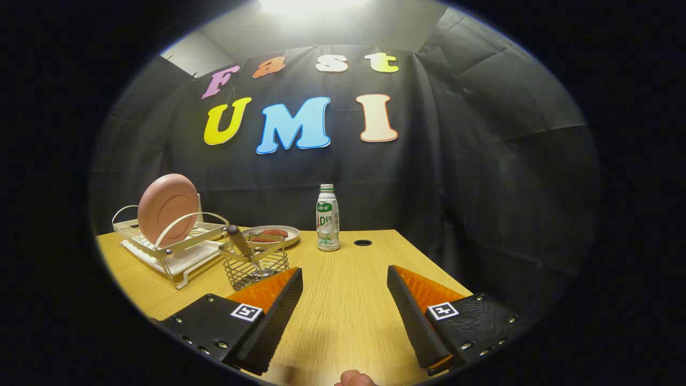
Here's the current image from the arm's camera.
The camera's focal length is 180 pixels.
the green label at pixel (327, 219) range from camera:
427 mm.
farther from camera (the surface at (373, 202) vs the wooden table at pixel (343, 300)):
The surface at (373, 202).
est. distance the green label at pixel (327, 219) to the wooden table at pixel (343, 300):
247 mm.
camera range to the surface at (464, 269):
508 mm.
